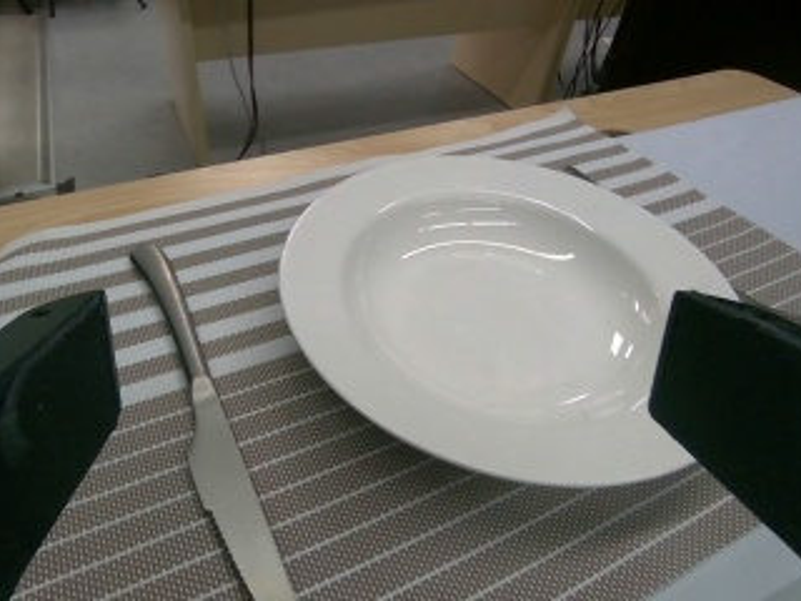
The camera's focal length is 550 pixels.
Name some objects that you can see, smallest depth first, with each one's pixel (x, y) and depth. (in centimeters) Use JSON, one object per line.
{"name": "silver table knife", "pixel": [221, 479], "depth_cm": 21.2}
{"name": "white plate", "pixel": [504, 319], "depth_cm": 27.4}

